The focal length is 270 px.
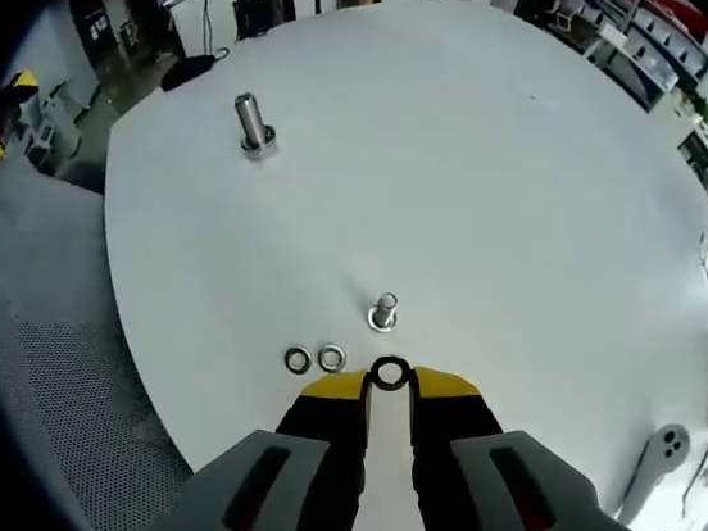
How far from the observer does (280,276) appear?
19.5 centimetres

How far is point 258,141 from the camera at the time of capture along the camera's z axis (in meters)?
0.218

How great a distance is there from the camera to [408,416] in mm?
159

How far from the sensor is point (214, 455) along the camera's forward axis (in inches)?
5.79

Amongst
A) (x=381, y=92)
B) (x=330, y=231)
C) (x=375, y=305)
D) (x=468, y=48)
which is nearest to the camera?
(x=375, y=305)

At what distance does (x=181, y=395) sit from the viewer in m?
0.163

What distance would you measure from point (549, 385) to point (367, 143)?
0.267 m

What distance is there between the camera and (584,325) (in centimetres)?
17.0

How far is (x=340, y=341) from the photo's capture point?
178 mm

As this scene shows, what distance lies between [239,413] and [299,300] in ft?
0.317

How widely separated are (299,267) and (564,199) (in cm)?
26.8

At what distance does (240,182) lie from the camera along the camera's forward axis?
8.96 inches

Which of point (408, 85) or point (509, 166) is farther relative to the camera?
point (408, 85)

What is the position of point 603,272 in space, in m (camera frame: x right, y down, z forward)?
(0.245, 0.012, 0.185)

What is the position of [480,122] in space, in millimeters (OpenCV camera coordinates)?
(140, -161, 251)

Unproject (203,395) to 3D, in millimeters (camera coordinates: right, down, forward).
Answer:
(-114, 98, 164)

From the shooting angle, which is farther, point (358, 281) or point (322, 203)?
point (322, 203)

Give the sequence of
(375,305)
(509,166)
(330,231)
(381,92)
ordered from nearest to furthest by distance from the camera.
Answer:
1. (375,305)
2. (330,231)
3. (509,166)
4. (381,92)

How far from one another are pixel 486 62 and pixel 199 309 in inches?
20.22

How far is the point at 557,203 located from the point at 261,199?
284 mm

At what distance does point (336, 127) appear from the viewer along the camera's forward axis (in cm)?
24.8

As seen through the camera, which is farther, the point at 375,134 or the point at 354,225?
the point at 375,134

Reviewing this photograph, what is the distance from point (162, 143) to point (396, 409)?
38.9 centimetres
